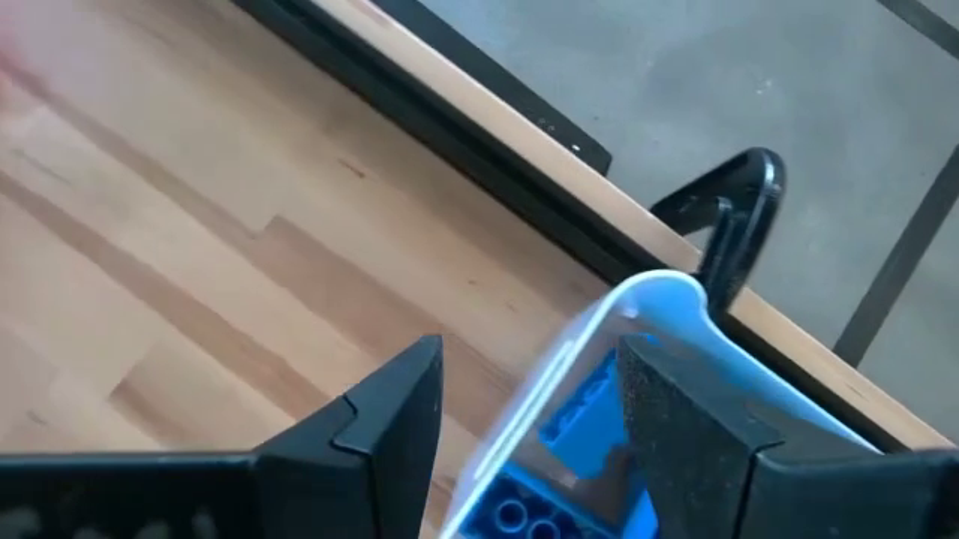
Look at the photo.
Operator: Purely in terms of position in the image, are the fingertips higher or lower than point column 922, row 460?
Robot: higher
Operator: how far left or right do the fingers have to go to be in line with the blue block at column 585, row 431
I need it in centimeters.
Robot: 3.1 cm to the right
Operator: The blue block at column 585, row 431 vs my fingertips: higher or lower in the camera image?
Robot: lower
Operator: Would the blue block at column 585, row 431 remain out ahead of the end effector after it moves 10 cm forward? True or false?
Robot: false
